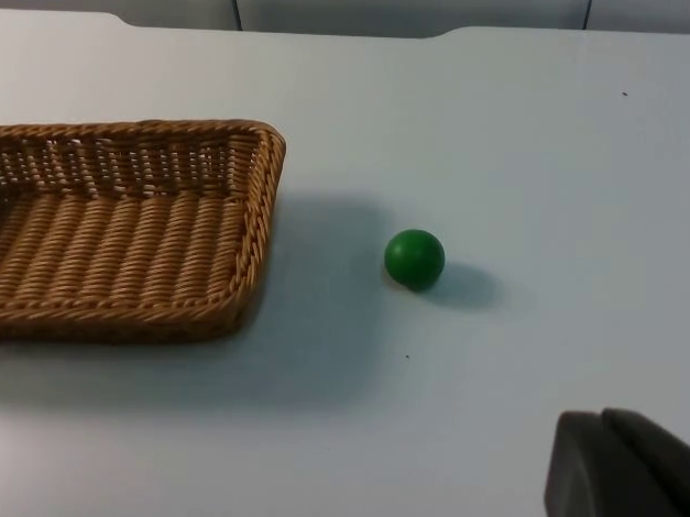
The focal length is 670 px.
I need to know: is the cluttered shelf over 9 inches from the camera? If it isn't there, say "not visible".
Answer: not visible
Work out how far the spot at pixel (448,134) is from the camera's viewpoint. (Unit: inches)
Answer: 24.7 inches.
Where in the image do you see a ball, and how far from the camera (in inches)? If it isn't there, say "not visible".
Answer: (415,259), 18.8 inches
